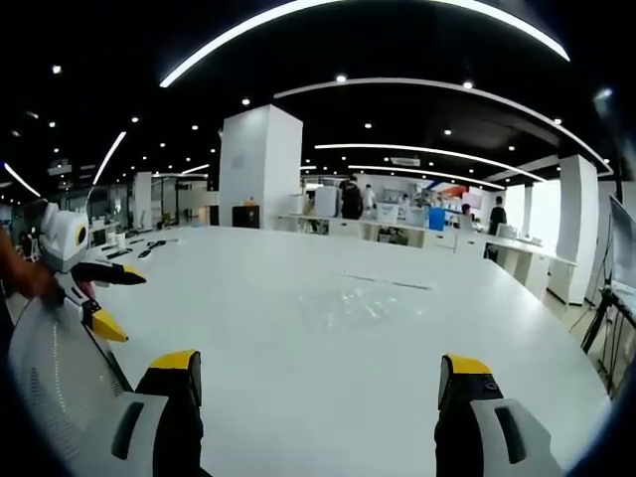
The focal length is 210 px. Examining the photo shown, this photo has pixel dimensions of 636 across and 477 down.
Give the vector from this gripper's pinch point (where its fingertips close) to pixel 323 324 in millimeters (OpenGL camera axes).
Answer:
(-2, -74, -252)

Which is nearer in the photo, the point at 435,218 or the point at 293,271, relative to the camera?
the point at 293,271

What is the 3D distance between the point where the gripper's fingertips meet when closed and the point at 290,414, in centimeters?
14.1

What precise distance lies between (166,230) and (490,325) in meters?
2.04

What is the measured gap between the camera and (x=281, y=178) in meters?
3.10

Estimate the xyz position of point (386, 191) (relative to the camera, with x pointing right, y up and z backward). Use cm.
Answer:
(203.9, 194.6, -592.9)

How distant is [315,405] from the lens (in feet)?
0.65

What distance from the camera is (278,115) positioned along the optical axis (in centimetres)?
271.9

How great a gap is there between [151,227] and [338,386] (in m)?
6.72

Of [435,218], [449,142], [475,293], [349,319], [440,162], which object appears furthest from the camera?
[440,162]

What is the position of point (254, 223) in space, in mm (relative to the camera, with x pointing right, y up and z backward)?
(-883, 451, -2803)

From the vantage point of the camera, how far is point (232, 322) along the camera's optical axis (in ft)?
1.17

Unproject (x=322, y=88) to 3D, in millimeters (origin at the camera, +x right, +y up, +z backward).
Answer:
(58, 2512, -2436)

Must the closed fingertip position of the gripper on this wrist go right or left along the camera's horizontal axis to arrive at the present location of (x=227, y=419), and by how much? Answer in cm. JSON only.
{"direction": "left", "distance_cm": 11.1}

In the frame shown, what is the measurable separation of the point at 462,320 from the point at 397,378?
0.834ft

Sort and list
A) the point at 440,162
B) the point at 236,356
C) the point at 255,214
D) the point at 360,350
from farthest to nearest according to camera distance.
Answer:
1. the point at 440,162
2. the point at 255,214
3. the point at 360,350
4. the point at 236,356

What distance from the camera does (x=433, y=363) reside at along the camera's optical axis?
263 millimetres

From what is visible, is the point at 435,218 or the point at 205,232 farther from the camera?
the point at 435,218

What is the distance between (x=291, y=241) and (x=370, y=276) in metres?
0.59

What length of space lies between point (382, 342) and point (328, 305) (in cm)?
16.0

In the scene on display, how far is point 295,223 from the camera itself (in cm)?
352.2

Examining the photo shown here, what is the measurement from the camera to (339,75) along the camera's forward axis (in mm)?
1916

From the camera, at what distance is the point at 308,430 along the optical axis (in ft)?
0.54

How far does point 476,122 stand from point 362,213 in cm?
297.2

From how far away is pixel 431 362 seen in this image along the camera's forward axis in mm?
265

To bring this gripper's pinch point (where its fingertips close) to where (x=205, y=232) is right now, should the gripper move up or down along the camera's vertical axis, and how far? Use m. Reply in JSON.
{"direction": "up", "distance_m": 0.226}

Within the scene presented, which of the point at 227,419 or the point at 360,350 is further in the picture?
the point at 360,350
